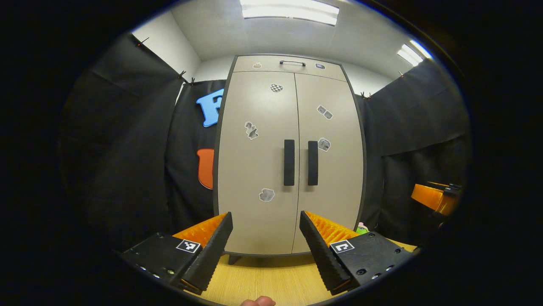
The z-distance from the camera to the surface at <279, 103> is 42 centimetres.
The z-distance from the camera to the surface at <240, 220> is 38 centimetres.
The z-distance from the camera to the surface at <360, 77> is 121 centimetres.
The z-distance from the camera to the surface at <250, 63> is 45 centimetres.
The z-distance from the camera to the surface at <306, 76> is 45 centimetres.
